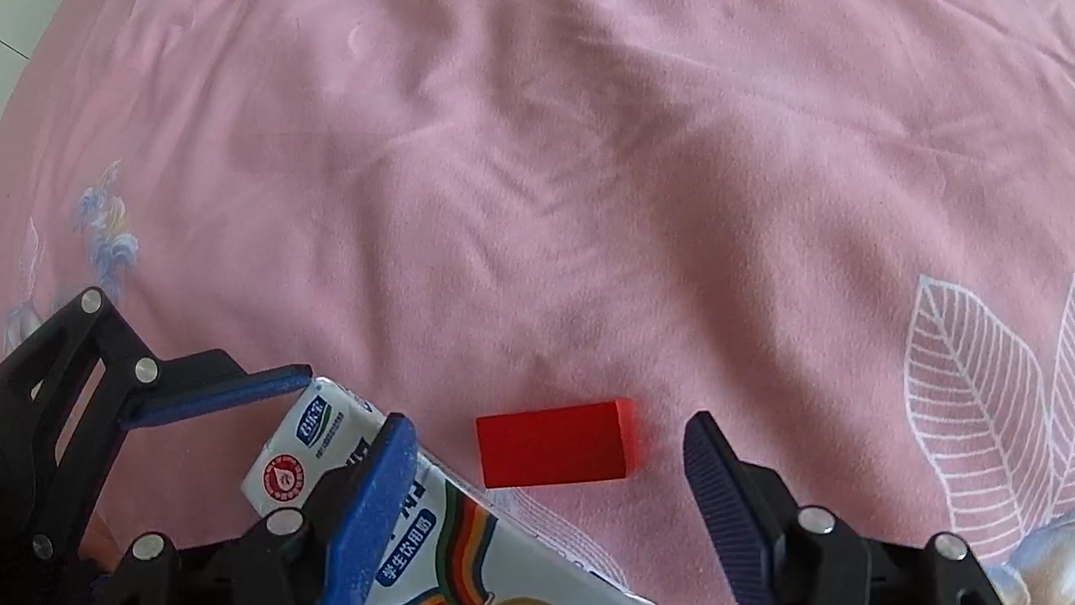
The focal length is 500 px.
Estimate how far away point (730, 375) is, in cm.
13.0
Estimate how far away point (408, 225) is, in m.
0.163
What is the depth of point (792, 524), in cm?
7.1
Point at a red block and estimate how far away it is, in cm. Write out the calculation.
Pixel: (554, 445)
Opposite edges: (480, 457), (636, 437)
Apparent size = √((636 − 480)² + (457 − 437)²) = 157 px
True size ≈ 4.0 cm
Depth = focal length × true size ÷ apparent size = 500 × 4.0 ÷ 157 = 12.7 cm
